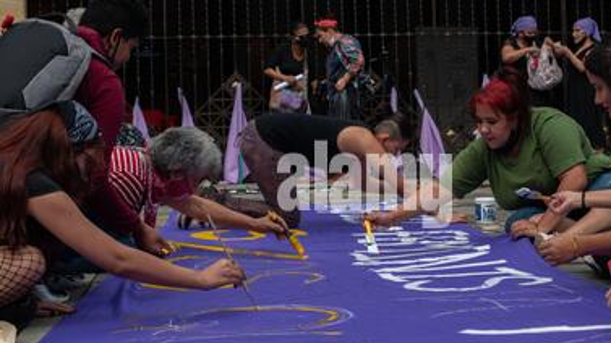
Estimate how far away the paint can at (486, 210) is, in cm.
564.8
